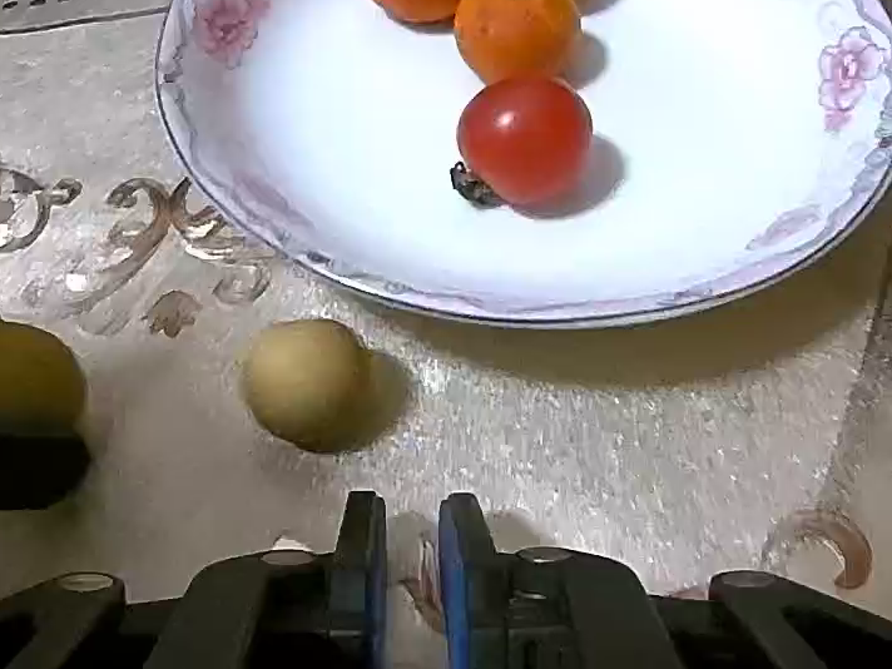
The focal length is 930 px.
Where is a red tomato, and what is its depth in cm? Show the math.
Location: (524, 140)
Edges: (457, 144), (591, 144)
Apparent size = 591 - 457 = 134 px
Physical size ≈ 2.9 cm
Depth = focal length · physical size / apparent size = 930 · 2.9 / 134 = 20.1 cm
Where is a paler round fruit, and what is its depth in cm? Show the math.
Location: (306, 385)
Edges: (241, 384), (368, 384)
Apparent size = 368 - 241 = 127 px
Physical size ≈ 2.4 cm
Depth = focal length · physical size / apparent size = 930 · 2.4 / 127 = 17.6 cm
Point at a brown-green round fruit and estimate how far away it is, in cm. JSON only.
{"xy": [25, 367], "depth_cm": 16.7}
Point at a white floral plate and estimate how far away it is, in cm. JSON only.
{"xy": [540, 305], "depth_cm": 16.6}
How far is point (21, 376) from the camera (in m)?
0.17
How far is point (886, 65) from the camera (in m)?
0.20
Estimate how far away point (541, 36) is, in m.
0.22
